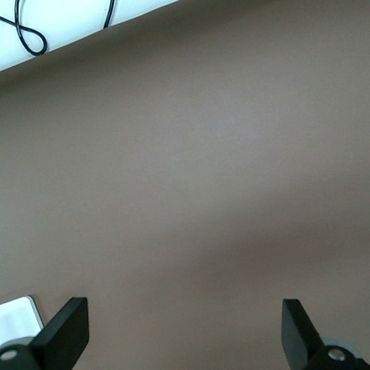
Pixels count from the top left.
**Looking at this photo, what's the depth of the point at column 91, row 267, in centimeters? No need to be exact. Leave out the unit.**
59

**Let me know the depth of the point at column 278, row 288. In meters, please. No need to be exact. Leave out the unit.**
0.54

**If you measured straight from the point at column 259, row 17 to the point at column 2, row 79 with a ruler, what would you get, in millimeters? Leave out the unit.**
459

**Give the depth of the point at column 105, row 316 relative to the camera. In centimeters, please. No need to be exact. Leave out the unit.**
60

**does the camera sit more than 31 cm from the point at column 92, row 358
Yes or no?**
Yes

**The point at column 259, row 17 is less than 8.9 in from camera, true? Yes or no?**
No

